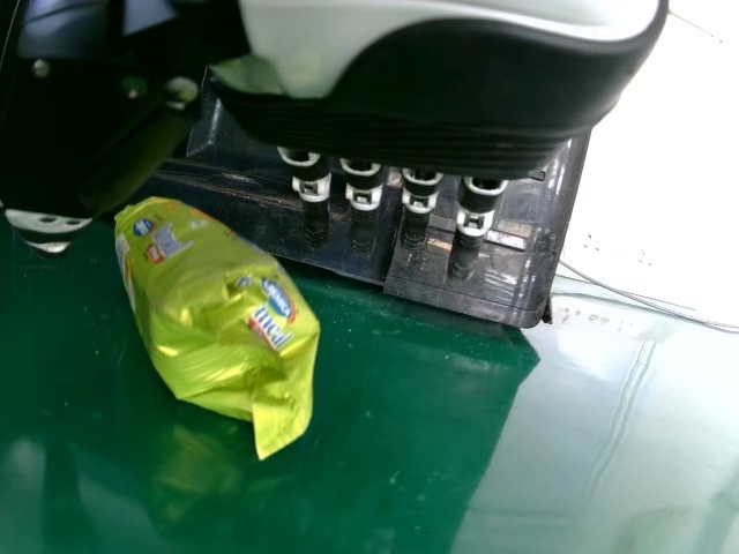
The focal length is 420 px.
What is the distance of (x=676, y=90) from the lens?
0.597m

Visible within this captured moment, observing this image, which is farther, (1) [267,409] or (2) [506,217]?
(2) [506,217]

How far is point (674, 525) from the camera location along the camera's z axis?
99 mm

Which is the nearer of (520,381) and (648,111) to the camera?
(520,381)

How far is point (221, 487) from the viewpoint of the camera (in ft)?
0.293

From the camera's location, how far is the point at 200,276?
0.110m

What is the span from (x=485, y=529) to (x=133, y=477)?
90 millimetres

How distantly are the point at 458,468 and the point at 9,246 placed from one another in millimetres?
269

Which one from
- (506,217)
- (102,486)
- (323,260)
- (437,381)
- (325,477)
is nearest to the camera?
(102,486)

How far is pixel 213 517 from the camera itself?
79 millimetres

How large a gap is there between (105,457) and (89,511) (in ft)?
0.064

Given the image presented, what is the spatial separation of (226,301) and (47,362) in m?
0.078

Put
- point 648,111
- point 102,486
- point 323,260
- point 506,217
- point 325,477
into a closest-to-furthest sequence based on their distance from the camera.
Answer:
1. point 102,486
2. point 325,477
3. point 506,217
4. point 323,260
5. point 648,111

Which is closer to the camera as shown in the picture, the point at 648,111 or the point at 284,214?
the point at 284,214

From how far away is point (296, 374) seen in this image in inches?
4.49

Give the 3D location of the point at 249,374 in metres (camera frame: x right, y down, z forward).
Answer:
(-0.039, 0.036, 0.114)

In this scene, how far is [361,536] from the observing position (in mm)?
85

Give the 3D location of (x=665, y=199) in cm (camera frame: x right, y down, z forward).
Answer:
(47.1, -8.3, 61.5)

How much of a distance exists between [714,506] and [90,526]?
195 millimetres

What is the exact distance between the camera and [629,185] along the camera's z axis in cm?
62.4

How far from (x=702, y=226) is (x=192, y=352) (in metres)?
0.789

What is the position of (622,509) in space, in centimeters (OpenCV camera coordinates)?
(7.6, 8.4, 10.7)

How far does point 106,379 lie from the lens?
11.7cm
